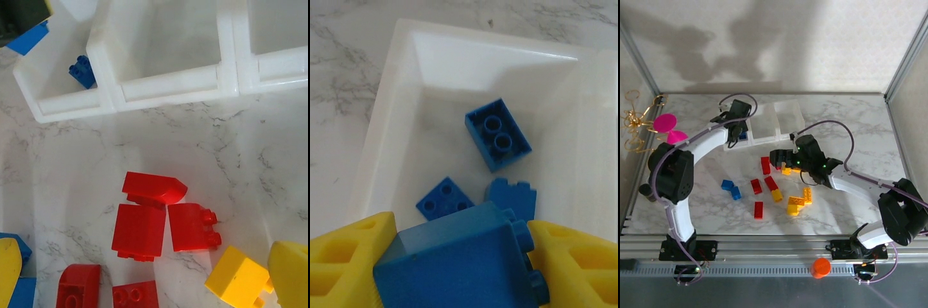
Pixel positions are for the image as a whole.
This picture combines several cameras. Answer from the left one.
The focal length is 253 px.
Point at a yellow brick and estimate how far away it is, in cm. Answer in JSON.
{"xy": [238, 279], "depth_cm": 16.0}
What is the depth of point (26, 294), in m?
0.26
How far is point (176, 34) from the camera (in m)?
0.29
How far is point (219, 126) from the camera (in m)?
0.23
